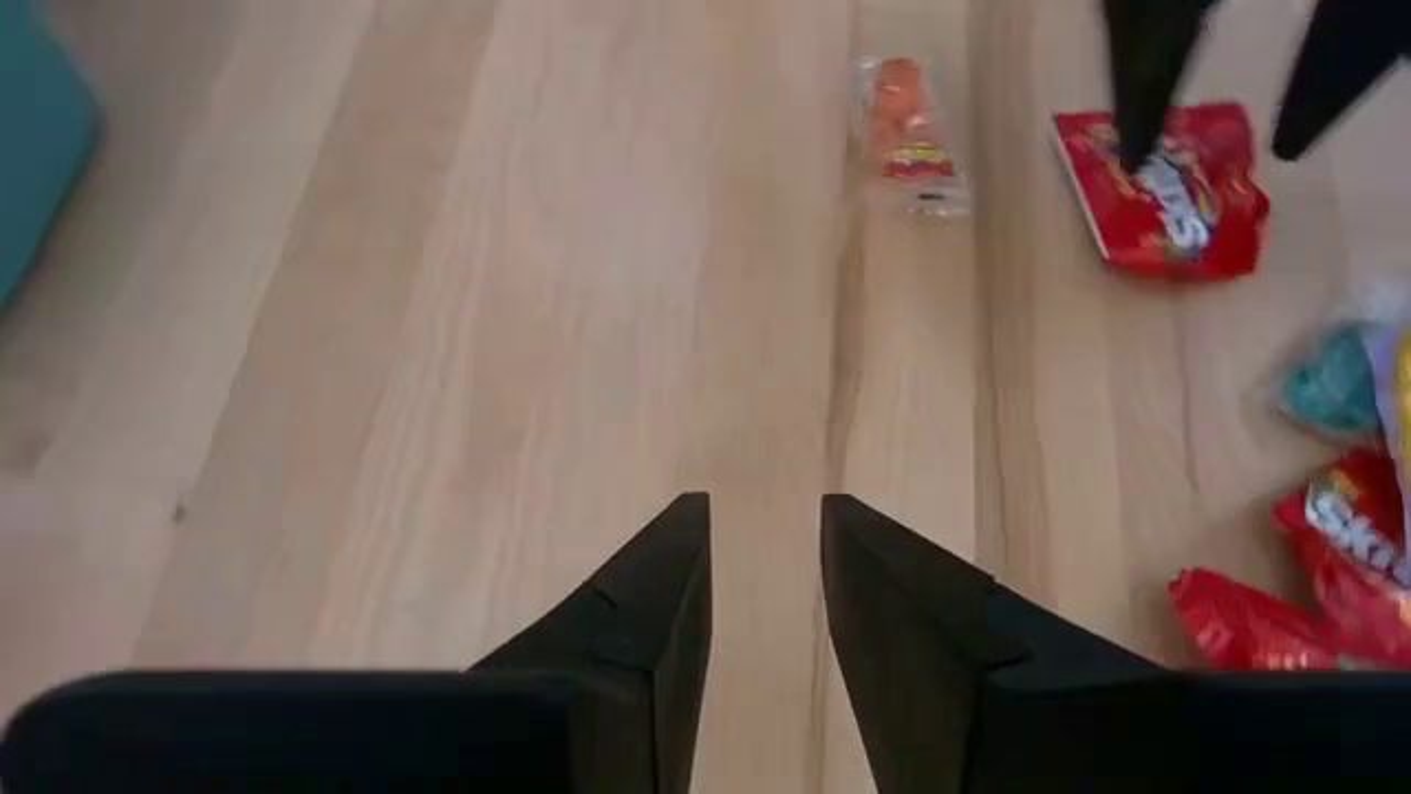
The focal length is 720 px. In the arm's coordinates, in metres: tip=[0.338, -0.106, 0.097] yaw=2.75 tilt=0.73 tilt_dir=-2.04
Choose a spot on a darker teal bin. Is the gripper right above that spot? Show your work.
Darker teal bin: at (47, 100)
Spot straight below the gripper: (722, 604)
Error right in the picture ≈ -0.214 m
Error up in the picture ≈ 0.148 m
Picture right, in the arm's axes = (cos(yaw), sin(yaw)) = (cos(2.75), sin(2.75)) = (-0.924, 0.382)
Picture up, in the arm's axes = (-sin(yaw), cos(yaw)) = (-0.382, -0.924)
Move = error right · picture right + error up · picture up = -0.214 · (-0.924, 0.382) + 0.148 · (-0.382, -0.924) = (0.141, -0.219) m
Target = tip + move = (0.338, -0.106) + (0.141, -0.219) = (0.479, -0.325) m
Length of the move = √(0.141² + (-0.219)²) = 0.260 m
Lined up (within 0.02 m)? 0.260 ≥ 0.02, so no
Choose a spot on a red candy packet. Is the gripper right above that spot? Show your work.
Red candy packet: at (1178, 217)
Spot straight below the gripper: (722, 604)
Error right in the picture ≈ 0.155 m
Error up in the picture ≈ 0.127 m
Picture right, in the arm's axes = (cos(yaw), sin(yaw)) = (cos(2.75), sin(2.75)) = (-0.924, 0.382)
Picture up, in the arm's axes = (-sin(yaw), cos(yaw)) = (-0.382, -0.924)
Move = error right · picture right + error up · picture up = 0.155 · (-0.924, 0.382) + 0.127 · (-0.382, -0.924) = (-0.192, -0.058) m
Target = tip + move = (0.338, -0.106) + (-0.192, -0.058) = (0.146, -0.164) m
Length of the move = √((-0.192)² + (-0.058)²) = 0.201 m
Lined up (within 0.02 m)? 0.201 ≥ 0.02, so no
